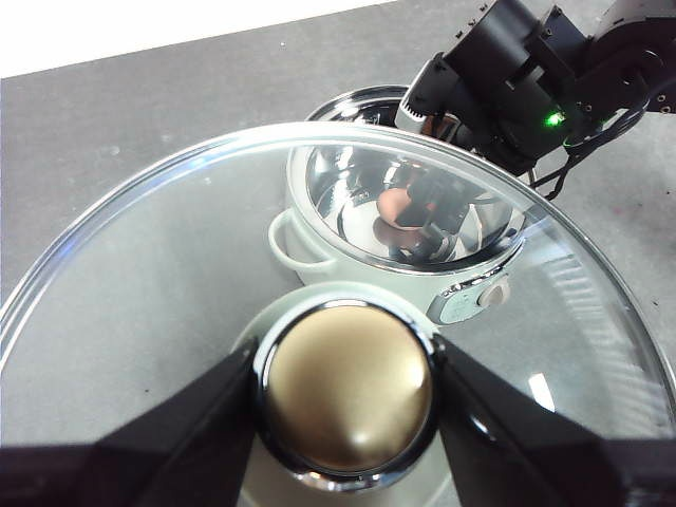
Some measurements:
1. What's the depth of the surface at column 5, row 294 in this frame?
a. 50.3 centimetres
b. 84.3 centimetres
a.
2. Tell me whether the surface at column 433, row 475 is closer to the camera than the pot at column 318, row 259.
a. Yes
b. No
a.
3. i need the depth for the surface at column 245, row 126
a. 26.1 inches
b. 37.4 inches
a.
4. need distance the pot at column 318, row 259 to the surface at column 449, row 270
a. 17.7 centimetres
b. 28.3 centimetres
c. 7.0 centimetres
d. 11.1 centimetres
d.
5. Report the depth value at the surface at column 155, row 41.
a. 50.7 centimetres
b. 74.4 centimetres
b.
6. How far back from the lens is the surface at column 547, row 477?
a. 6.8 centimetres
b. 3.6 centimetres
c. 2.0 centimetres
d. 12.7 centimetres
a.
